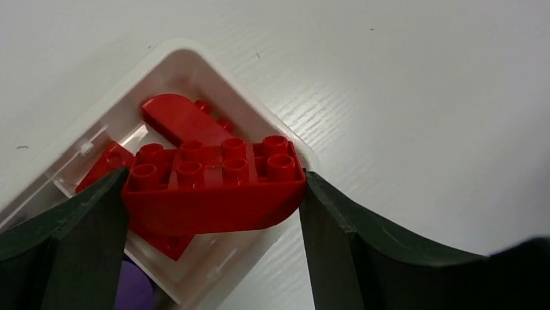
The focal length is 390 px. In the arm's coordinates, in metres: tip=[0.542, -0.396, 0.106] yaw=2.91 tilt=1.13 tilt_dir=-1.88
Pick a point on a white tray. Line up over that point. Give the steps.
White tray: pixel (210, 269)
Spot straight below the gripper: (215, 178)
Error right in the image ≈ 0.004 m
Error up in the image ≈ -0.037 m
Image right, in the arm's axes = (cos(yaw), sin(yaw)) = (cos(2.91), sin(2.91)) = (-0.973, 0.230)
Image up, in the arm's axes = (-sin(yaw), cos(yaw)) = (-0.230, -0.973)
Move = error right · image right + error up · image up = 0.004 · (-0.973, 0.230) + (-0.037) · (-0.230, -0.973) = (0.005, 0.037) m
New position = tip + move = (0.542, -0.396) + (0.005, 0.037) = (0.547, -0.359) m
Distance to move = √(0.005² + 0.037²) = 0.037 m
Lined up before the move (within 0.02 m)? 0.037 ≥ 0.02, so no
